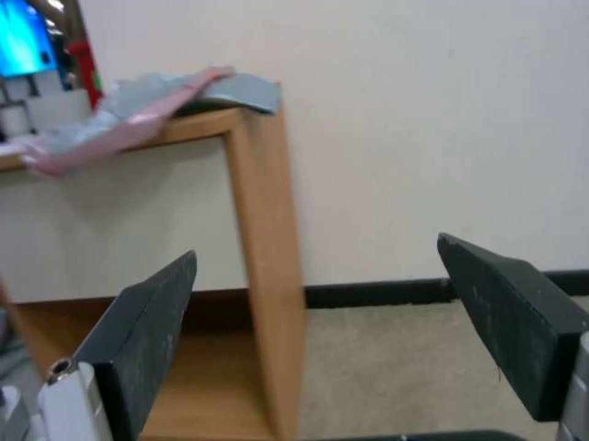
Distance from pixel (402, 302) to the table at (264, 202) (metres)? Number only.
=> 0.517
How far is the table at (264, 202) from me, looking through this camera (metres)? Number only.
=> 0.452
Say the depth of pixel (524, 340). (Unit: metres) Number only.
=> 0.081
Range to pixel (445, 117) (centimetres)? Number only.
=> 65.0
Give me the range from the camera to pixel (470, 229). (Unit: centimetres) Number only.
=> 72.3
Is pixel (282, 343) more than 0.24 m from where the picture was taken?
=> yes
